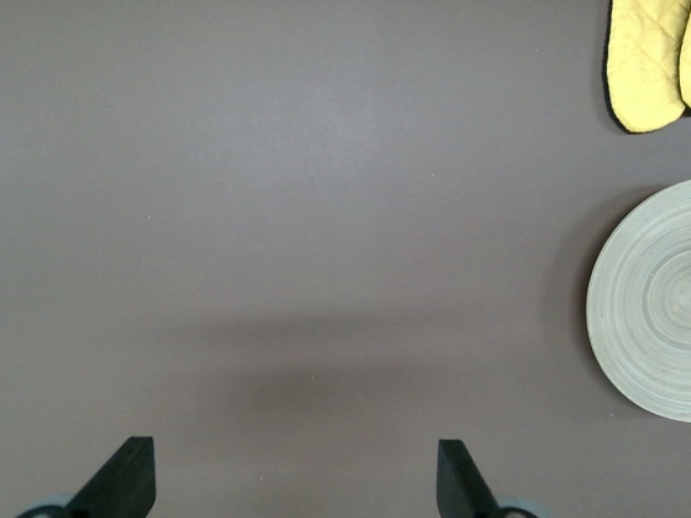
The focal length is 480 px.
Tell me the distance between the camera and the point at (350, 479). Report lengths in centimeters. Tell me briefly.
61.6 centimetres or so.
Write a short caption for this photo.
Gripper above a nearly empty grey surface
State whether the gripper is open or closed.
The gripper is open, with a wide gap between its two fingers.
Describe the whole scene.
A mostly bare, smooth grey surface is seen from above, with two black gripper fingers at the bottom edge. On the right, a round, pale disc with concentric rings is partly cut off by the frame. Above it, in the top right corner, is part of a yellow quilted fabric item with dark edging.
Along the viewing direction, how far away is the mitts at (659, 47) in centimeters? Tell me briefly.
Roughly 56.6 centimetres from the viewpoint.
